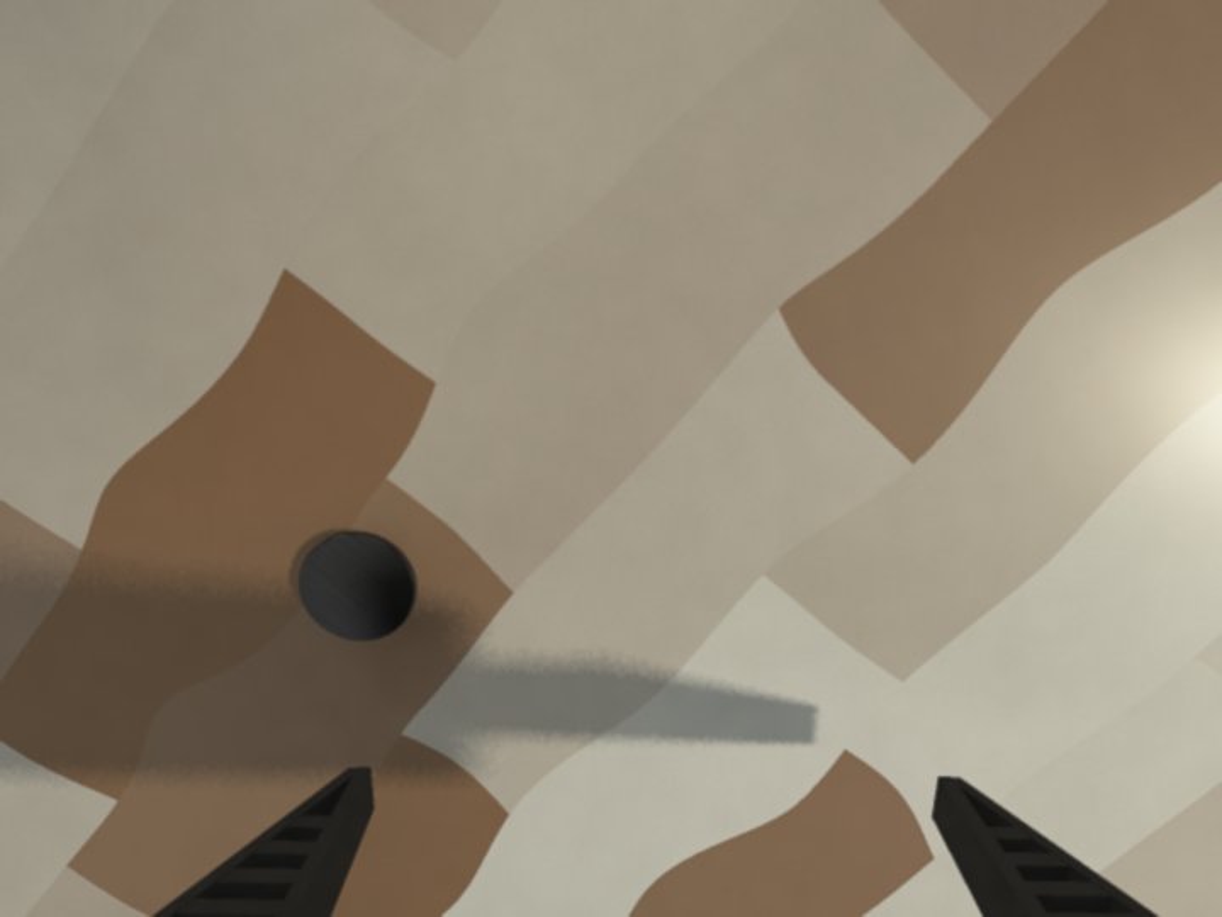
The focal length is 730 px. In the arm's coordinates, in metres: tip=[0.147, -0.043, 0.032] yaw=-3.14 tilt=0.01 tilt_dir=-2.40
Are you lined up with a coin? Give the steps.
Coin: pixel (357, 586)
Going straight down, the gripper lands at: (648, 730)
Gap right in the image ~ -0.052 m
Gap up in the image ~ 0.030 m
Image right, in the arm's axes = (cos(yaw), sin(yaw)) = (cos(-3.14), sin(-3.14)) = (-1.000, -0.002)
Image up, in the arm's axes = (-sin(yaw), cos(yaw)) = (0.002, -1.000)
Move = gap right * image right + gap up * image up = -0.052 * (-1.000, -0.002) + 0.030 * (0.002, -1.000) = (0.052, -0.030) m
New position = tip + move = (0.147, -0.043) + (0.052, -0.030) = (0.199, -0.073) m
Length of the move = sqrt(0.052**2 + (-0.030)**2) = 0.060 m
Lined up (within 0.02 m)? 0.060 >= 0.02, so no
